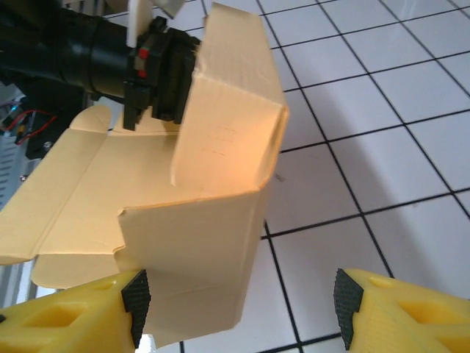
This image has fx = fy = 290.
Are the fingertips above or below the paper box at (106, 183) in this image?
below

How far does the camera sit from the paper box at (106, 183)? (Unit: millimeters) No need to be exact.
230

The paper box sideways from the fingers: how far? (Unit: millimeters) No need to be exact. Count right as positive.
-104

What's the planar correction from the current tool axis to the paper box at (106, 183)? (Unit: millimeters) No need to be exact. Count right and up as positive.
-104, -33

